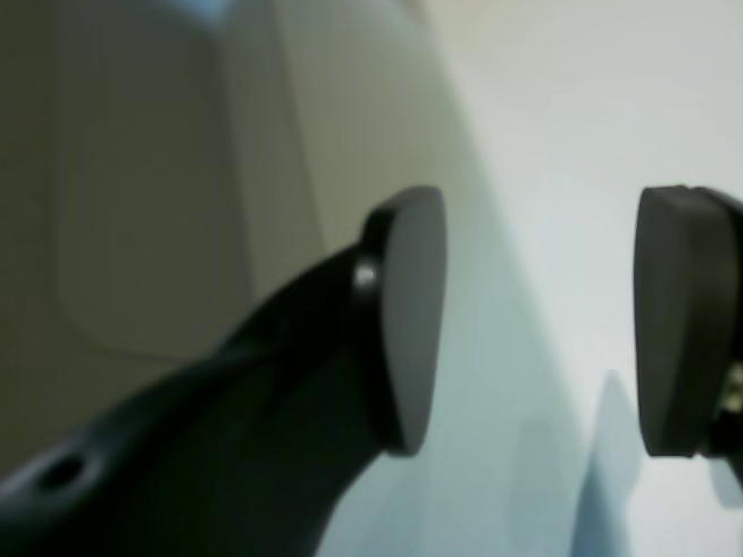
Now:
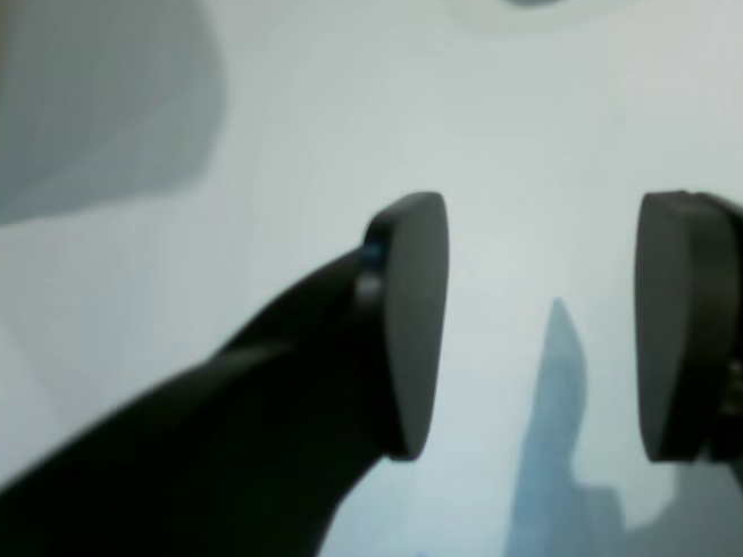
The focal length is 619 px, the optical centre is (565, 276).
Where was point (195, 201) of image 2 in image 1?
out of view
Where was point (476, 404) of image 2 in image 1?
out of view
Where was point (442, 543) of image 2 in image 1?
out of view
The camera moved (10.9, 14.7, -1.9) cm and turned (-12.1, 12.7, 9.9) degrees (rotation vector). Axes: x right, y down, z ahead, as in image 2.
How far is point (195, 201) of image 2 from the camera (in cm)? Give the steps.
In image 1: out of view, so can't triangulate
Estimated depth ≈ 26.0 cm
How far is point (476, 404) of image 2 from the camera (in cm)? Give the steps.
In image 1: out of view, so can't triangulate
Estimated depth ≈ 20.8 cm
